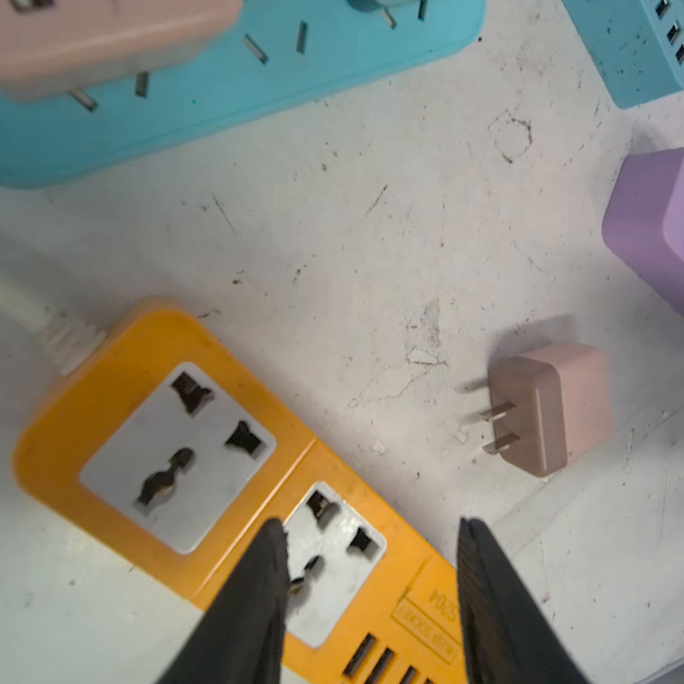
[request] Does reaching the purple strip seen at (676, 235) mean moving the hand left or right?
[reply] right
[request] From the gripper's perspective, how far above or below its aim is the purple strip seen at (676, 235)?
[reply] 1.1 cm up
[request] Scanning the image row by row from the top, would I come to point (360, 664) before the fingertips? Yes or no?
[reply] no
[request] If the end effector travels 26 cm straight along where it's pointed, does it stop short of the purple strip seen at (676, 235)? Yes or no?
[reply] no
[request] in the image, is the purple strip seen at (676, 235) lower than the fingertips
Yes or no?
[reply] no
